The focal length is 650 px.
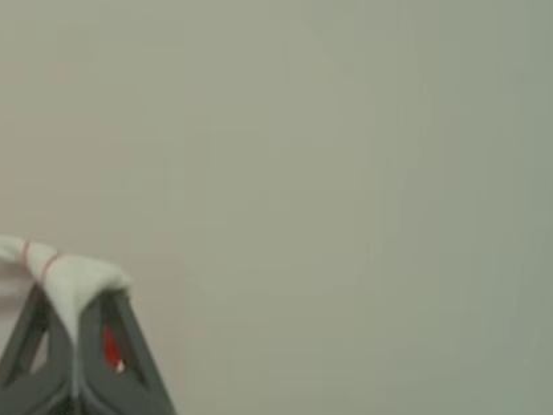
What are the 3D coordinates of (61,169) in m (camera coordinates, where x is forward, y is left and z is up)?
(0.286, 0.097, 0.019)

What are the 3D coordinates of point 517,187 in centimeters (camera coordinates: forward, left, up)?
(31.3, -10.0, 0.8)

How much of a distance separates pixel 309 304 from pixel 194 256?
5.7 cm

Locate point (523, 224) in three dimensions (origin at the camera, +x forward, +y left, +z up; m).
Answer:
(0.315, -0.103, -0.008)

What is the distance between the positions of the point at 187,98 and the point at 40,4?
7.7cm

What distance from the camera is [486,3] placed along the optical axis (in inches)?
12.05

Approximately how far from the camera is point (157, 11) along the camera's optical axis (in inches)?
11.14

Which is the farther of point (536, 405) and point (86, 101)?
point (536, 405)

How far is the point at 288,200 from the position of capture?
0.30 meters

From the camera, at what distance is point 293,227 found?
11.93 inches

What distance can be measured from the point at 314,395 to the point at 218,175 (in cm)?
11.5

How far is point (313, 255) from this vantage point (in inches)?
12.04

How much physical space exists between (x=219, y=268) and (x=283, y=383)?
64 mm

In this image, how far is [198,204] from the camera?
0.30 metres

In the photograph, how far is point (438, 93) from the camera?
30.3cm

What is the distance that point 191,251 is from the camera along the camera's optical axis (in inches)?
11.76

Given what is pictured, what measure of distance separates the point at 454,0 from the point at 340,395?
179 mm

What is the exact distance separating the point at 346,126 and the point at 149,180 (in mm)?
88

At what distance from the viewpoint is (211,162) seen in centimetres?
29.5
